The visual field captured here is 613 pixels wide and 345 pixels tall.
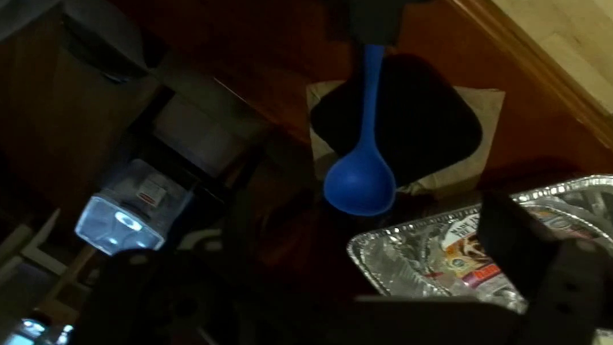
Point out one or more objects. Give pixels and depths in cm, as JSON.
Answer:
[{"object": "blue ladle", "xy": [360, 181], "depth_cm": 52.4}, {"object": "foil tray", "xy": [420, 257], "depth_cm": 61.9}, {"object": "pot holder", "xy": [431, 120], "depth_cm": 46.8}]

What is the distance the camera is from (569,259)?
0.112 meters

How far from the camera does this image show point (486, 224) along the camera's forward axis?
6.22 inches

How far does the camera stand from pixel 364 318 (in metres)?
0.082

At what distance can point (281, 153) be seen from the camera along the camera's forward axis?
146.5 centimetres

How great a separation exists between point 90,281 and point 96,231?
6.117ft

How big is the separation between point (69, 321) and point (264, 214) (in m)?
1.622

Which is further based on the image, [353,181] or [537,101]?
[353,181]

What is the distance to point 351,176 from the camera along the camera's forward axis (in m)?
0.524

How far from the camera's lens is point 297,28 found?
1.436ft

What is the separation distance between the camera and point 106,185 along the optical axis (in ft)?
5.179

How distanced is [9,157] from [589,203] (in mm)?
3270

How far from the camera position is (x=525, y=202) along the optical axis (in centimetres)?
49.1

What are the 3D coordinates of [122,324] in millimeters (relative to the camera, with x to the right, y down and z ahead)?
(-37, 31, 84)

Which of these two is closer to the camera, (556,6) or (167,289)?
(167,289)

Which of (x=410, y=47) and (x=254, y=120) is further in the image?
(x=254, y=120)

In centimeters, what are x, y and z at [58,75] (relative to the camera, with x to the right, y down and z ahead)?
(-125.1, -48.7, 204.8)

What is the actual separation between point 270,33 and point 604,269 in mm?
398
